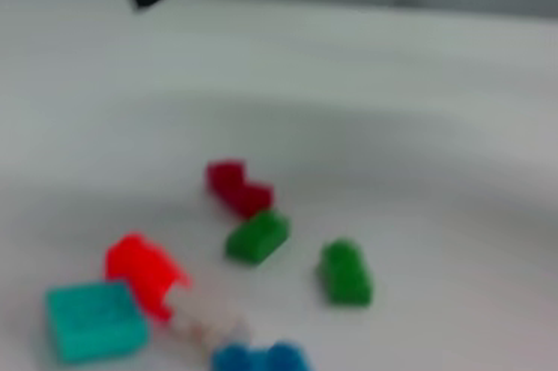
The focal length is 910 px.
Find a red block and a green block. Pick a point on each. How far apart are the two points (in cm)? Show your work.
Red block: pixel (139, 260), depth ≈ 35.1 cm
Green block: pixel (251, 244), depth ≈ 38.2 cm
Gap across the image ≈ 4.7 cm
Depth gap = 38.2 - 35.1 = 3.1 cm
Distance = √(gap across the image² + depth gap²) = √(4.7² + 3.1²) = 5.6 cm
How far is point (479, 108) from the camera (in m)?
0.56
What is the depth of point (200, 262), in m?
0.39
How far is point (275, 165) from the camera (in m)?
0.48
